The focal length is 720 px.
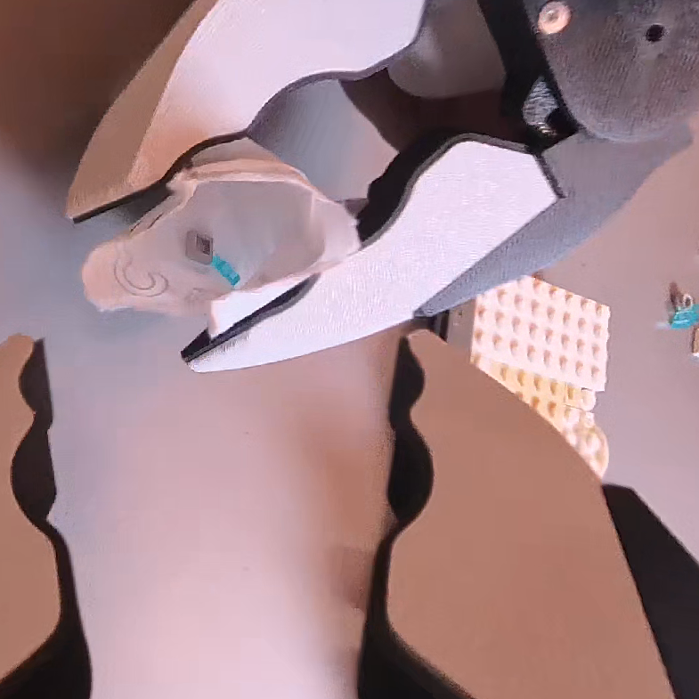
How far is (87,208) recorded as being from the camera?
150mm

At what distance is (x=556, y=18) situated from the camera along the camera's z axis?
0.156 meters

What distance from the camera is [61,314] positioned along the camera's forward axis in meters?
0.188

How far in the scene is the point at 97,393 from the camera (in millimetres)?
192
